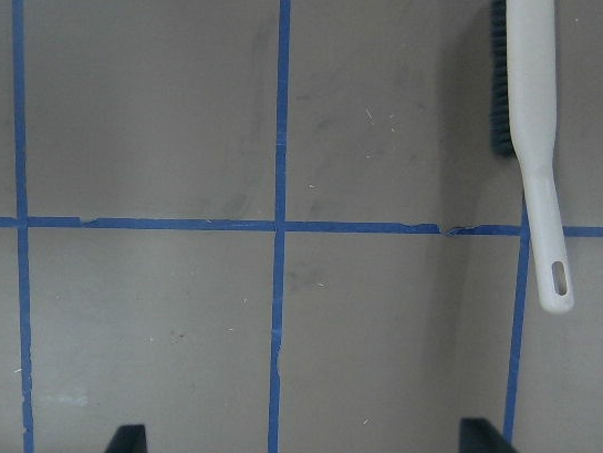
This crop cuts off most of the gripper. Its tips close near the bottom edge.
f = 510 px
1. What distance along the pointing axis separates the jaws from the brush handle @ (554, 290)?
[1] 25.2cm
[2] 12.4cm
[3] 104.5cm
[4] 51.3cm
1
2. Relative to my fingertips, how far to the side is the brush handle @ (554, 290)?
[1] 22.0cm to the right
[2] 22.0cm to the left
1
